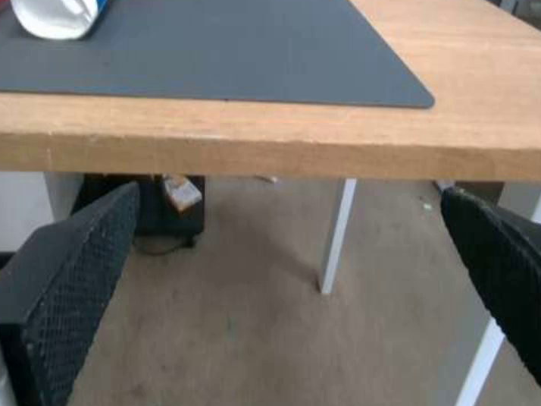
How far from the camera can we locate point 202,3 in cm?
40.0

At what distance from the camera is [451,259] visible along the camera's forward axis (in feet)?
4.30

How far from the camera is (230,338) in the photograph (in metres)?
1.00

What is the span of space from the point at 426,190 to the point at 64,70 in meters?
1.55

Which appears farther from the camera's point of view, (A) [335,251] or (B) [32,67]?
(A) [335,251]

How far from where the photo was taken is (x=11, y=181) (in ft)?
3.09

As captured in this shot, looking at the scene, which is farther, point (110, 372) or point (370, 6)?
point (110, 372)

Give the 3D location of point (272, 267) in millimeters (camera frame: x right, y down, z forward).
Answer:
(3, 156, 1191)

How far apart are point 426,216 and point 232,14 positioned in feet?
4.14

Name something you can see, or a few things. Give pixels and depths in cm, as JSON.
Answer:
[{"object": "table", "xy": [514, 93], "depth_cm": 30.4}]

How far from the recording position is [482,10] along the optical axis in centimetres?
49.3

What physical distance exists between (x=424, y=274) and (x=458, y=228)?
1.23 metres

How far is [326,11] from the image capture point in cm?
42.1

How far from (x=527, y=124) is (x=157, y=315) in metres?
0.95

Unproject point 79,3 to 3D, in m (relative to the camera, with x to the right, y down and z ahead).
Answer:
(-0.151, -0.118, 0.277)

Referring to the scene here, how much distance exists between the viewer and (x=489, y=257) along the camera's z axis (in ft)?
0.33

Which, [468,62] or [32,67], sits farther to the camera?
[468,62]

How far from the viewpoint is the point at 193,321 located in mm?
1026
